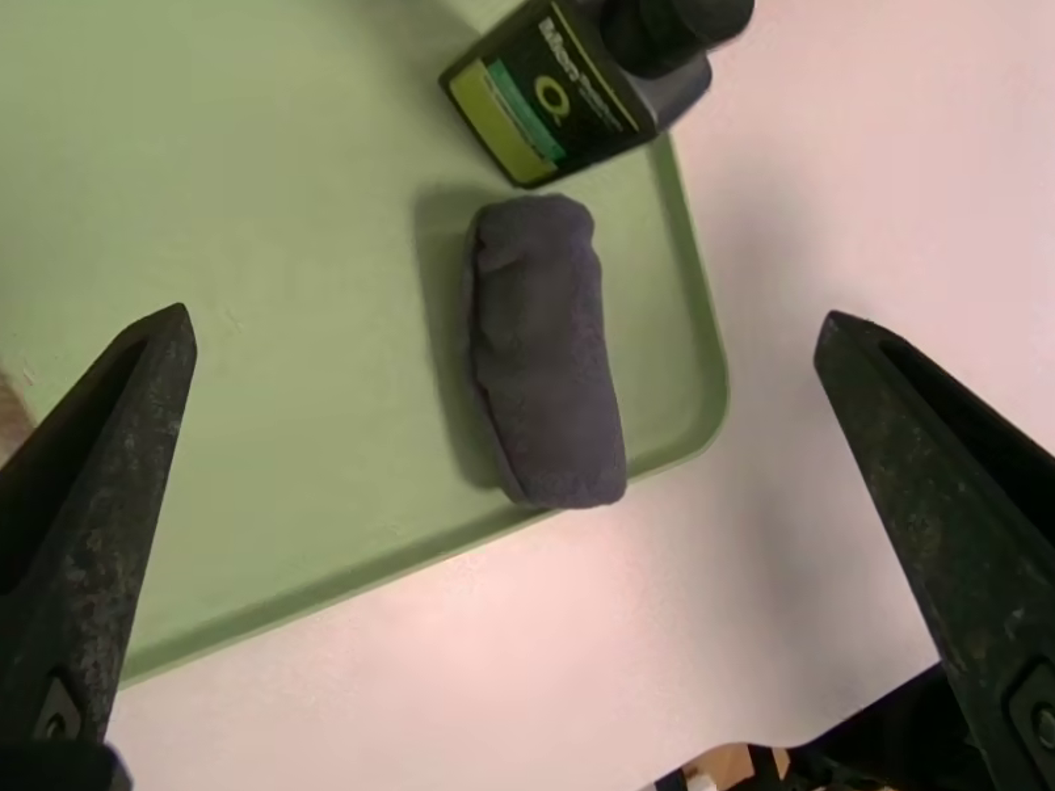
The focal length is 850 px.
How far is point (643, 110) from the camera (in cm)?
28.0
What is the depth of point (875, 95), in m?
0.474
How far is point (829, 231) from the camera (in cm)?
45.3
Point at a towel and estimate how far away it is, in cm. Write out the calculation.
Pixel: (542, 346)
Edge pixels: (517, 196), (559, 510)
Span in pixels = √((559 - 517)² + (510 - 196)²) = 317 px
True span ≈ 12.3 cm
Depth = focal length × true span / span in pixels = 850 × 12.3 / 317 = 33.0 cm
